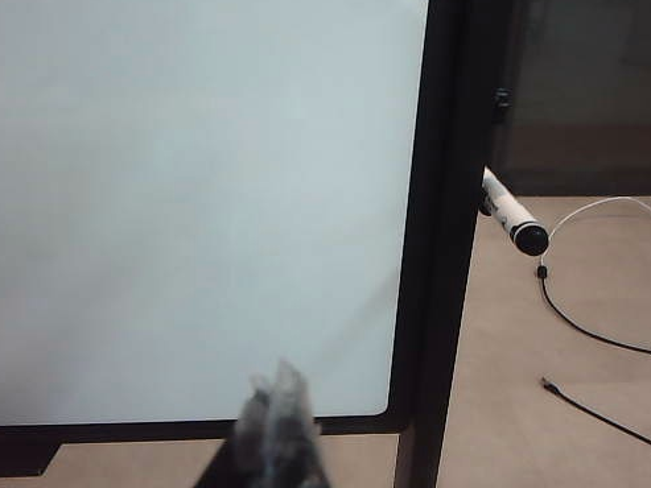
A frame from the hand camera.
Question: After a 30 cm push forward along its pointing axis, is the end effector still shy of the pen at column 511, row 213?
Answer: no

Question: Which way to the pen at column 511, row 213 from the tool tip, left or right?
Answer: right

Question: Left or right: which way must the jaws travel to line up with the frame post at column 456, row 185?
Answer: right

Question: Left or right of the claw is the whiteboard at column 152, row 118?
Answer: left

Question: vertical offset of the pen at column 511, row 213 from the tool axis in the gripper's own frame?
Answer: down 8.9 cm

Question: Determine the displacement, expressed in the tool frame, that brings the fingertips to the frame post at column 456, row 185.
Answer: right 7.1 cm, down 9.0 cm and forward 20.4 cm

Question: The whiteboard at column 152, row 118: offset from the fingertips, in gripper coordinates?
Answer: left 8.5 cm, down 5.5 cm and forward 20.9 cm

